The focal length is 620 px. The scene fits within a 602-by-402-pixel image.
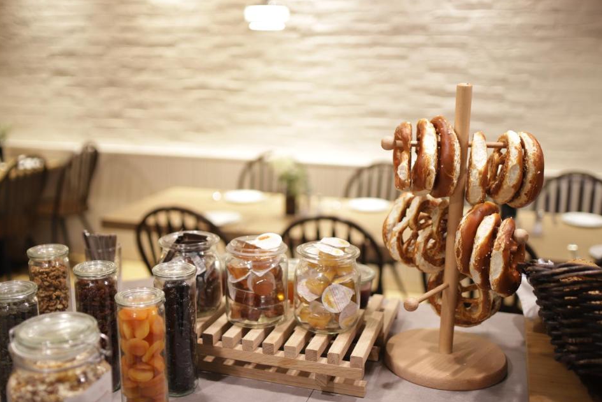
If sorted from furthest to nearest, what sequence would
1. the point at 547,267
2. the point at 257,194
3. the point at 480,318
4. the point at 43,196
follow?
1. the point at 43,196
2. the point at 257,194
3. the point at 480,318
4. the point at 547,267

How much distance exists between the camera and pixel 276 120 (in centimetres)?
453

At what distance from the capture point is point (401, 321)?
157 cm

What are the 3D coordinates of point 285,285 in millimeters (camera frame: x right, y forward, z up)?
(-34, 1360, -186)

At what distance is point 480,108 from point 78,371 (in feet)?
12.0

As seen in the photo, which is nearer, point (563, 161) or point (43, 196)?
point (563, 161)

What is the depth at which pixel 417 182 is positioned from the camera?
1191 mm

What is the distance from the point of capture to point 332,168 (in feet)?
14.4

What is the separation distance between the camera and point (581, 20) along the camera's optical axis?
383 cm

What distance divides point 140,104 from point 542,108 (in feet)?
9.60

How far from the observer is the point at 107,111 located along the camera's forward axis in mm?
4904

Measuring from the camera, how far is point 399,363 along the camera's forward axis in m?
1.30

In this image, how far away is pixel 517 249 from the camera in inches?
45.5

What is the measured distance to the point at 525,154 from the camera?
3.92ft

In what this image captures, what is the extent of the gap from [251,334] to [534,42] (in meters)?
3.36

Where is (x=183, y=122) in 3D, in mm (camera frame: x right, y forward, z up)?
(-904, 4739, 604)

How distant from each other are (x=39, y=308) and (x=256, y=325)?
0.43 meters

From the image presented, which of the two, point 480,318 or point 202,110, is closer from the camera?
point 480,318

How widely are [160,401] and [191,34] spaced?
390cm

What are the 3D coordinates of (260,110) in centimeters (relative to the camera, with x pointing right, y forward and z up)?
(-30, 455, 67)

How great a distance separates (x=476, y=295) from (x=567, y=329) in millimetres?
2399

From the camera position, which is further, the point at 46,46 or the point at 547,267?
the point at 46,46

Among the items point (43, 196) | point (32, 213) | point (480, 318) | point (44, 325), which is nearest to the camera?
point (44, 325)
